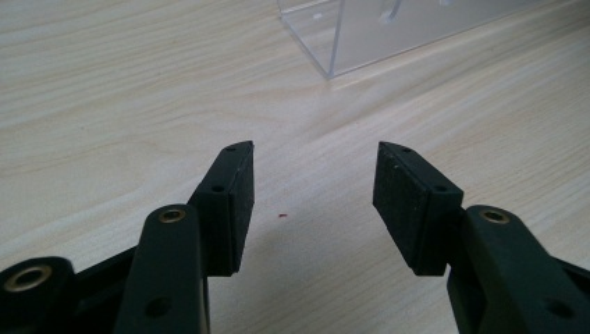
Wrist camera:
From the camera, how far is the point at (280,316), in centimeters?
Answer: 11.1 cm
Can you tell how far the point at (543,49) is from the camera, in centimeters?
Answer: 19.1 cm
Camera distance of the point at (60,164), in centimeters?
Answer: 13.9 cm
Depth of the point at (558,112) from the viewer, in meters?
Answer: 0.165 m
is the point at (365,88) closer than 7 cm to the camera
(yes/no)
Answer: no
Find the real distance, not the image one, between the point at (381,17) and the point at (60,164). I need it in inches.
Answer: 6.8 in
